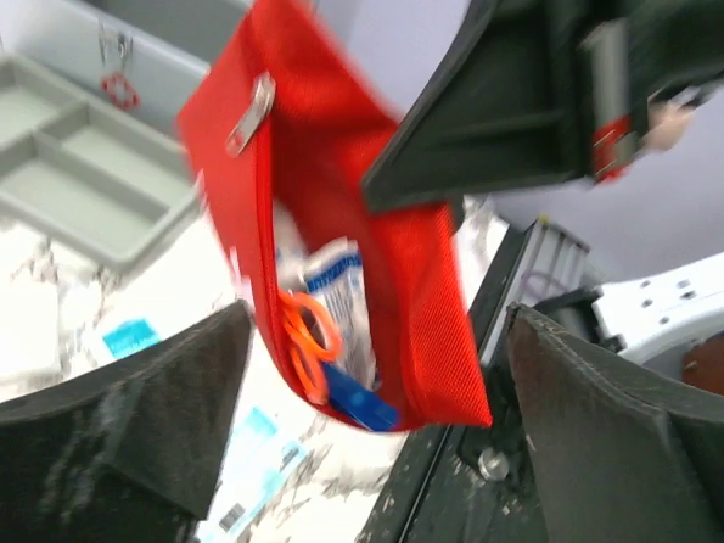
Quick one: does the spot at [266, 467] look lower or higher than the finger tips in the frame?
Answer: lower
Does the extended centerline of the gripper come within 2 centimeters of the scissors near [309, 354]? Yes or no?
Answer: no
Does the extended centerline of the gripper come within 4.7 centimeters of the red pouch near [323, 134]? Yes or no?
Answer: yes
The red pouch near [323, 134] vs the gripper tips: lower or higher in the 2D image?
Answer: higher
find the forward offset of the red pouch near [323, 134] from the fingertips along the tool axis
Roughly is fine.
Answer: 7 centimeters
